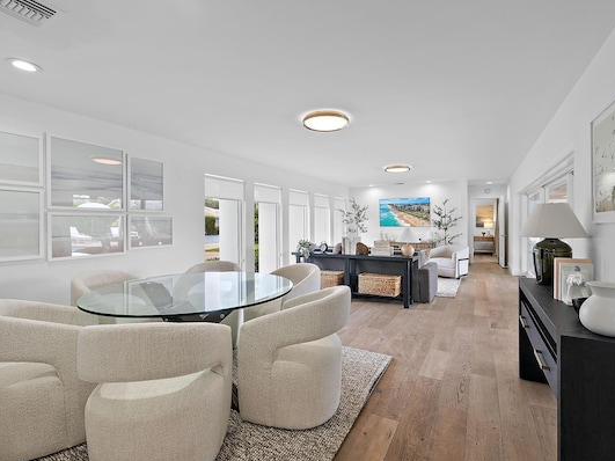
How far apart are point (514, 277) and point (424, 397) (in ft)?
19.9

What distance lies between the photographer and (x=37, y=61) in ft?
7.68

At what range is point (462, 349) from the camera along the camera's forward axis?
3.16 metres

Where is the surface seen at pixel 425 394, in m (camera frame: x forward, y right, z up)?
(2.37, 0.86, -1.18)

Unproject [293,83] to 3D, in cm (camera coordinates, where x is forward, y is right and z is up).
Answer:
(266, -11, 119)

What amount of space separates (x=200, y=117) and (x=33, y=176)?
159cm

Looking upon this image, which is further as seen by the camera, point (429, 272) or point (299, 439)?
point (429, 272)

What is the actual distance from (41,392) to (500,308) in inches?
198

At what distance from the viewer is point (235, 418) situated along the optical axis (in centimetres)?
212

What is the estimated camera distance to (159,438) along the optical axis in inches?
59.4

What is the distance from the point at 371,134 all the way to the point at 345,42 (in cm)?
209

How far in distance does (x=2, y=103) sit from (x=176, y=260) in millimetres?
2295

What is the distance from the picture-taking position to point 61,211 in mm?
3187

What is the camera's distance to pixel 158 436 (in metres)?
1.51

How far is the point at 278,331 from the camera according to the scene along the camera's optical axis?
1876 mm

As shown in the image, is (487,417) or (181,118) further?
(181,118)

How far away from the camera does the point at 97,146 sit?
3.54 m

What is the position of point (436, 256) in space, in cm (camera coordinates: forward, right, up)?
(749, 296, -59)

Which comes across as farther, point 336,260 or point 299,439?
point 336,260

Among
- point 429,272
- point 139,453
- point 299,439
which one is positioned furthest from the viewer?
point 429,272

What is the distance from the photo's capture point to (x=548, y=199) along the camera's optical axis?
15.4ft

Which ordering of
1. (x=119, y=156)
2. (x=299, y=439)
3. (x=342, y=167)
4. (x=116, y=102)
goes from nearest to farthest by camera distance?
(x=299, y=439), (x=116, y=102), (x=119, y=156), (x=342, y=167)

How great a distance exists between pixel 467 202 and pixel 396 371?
7.06 m
